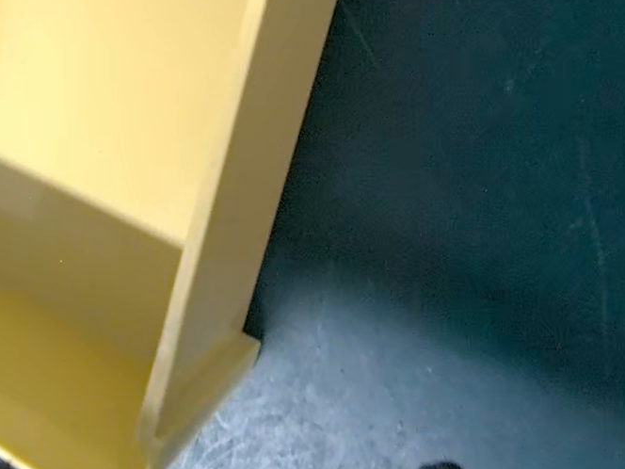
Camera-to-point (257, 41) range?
10.4 centimetres.

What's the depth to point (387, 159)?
16.2 centimetres.

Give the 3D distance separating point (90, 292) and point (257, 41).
9.8 centimetres.

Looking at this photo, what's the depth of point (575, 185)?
15.5 centimetres.

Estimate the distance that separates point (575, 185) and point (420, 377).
5.4 centimetres.

